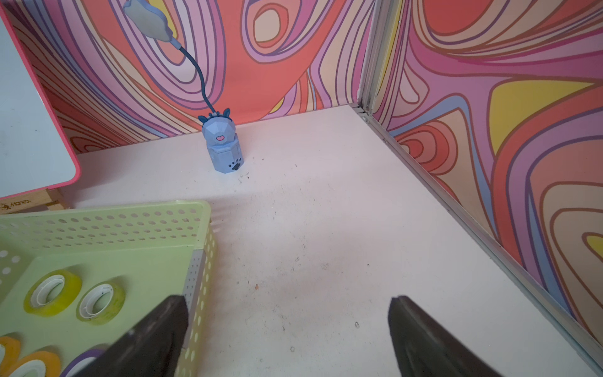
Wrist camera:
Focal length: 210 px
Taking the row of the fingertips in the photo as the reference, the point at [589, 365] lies below it.
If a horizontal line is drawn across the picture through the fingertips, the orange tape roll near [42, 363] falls below it.
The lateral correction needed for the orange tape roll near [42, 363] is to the left.
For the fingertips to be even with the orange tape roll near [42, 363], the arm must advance 5.9 centimeters.
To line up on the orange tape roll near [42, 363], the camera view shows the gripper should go down.
